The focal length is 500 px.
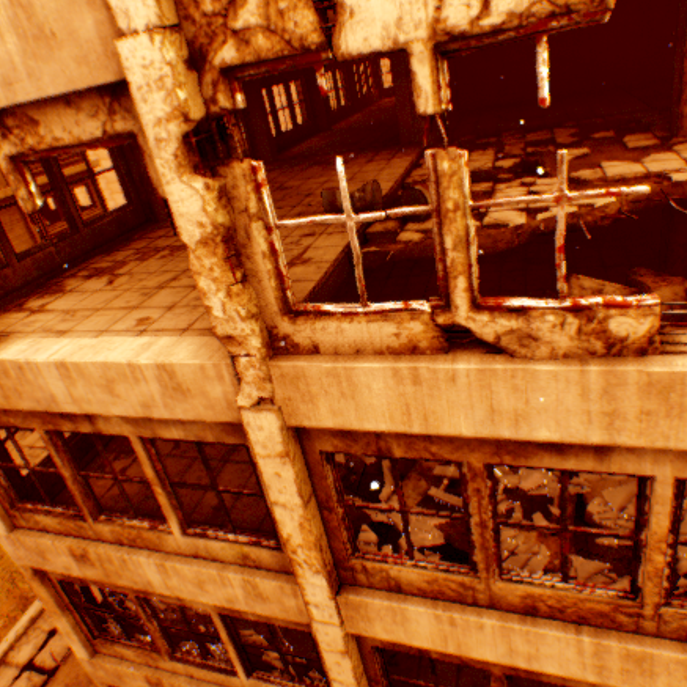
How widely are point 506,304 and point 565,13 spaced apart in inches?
71.4

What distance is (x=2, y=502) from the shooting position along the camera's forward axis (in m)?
7.36

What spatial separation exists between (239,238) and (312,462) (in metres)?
2.32

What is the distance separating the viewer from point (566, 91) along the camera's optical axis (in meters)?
14.9

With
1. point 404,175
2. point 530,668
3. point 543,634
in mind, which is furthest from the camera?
point 404,175

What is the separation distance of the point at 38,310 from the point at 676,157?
955cm

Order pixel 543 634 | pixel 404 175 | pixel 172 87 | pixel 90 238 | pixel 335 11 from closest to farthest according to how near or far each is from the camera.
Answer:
1. pixel 335 11
2. pixel 172 87
3. pixel 543 634
4. pixel 90 238
5. pixel 404 175

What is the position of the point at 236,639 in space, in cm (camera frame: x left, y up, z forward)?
(149, -405, 747)

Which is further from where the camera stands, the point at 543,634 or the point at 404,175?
the point at 404,175

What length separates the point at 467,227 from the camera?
3.35 meters

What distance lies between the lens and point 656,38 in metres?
13.6

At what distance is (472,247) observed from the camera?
343 centimetres

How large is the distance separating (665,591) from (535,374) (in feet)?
8.47

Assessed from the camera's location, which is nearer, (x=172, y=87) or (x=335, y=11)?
(x=335, y=11)

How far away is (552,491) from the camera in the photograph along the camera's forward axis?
6.17m

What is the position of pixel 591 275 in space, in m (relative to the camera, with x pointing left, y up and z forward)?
(-5.47, 1.54, 10.98)

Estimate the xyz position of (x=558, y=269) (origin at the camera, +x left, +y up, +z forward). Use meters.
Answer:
(-1.45, 0.51, 3.36)

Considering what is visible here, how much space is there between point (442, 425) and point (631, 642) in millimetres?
2827

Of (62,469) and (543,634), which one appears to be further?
(62,469)

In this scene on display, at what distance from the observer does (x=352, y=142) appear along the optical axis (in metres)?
14.5

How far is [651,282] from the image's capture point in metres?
7.59

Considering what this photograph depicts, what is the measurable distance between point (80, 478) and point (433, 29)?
6.40 meters

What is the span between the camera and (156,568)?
673cm
